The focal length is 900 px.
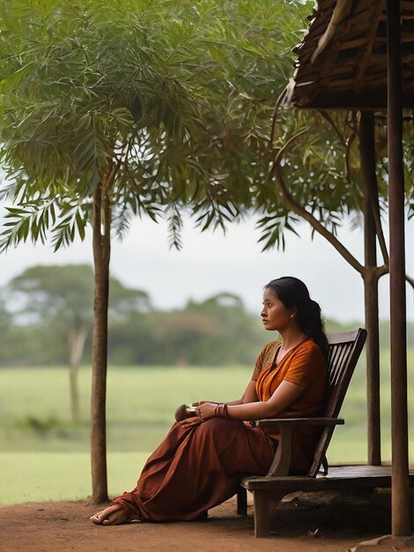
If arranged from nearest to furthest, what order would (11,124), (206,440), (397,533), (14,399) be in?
(397,533), (206,440), (11,124), (14,399)

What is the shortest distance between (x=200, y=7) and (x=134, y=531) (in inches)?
141

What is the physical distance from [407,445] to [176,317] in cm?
1618

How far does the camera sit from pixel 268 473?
4.72m

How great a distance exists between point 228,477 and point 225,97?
2992 millimetres

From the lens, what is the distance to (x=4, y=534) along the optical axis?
4.68 meters

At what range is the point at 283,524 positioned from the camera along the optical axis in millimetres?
5008

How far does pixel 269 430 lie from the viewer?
16.0 ft

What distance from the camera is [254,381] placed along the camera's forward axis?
5.27 m

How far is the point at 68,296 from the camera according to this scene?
21.1 meters

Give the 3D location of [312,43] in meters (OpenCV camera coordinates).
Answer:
(0.53, -1.18, 4.56)

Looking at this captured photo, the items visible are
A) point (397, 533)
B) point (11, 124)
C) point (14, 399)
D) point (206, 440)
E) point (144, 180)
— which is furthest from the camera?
point (14, 399)

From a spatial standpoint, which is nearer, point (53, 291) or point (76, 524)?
point (76, 524)

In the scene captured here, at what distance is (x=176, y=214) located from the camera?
7.48 metres

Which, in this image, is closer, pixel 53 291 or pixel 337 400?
pixel 337 400

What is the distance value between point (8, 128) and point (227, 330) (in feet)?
48.8

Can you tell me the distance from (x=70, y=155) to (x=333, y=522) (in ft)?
9.09

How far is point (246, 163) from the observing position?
24.2 feet

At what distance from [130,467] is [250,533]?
8483 mm

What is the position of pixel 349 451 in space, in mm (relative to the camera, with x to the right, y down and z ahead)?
(3033, 3728, 19156)

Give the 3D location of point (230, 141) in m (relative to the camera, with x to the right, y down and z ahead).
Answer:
(0.18, -1.06, 7.07)

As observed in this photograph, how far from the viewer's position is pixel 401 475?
4082mm
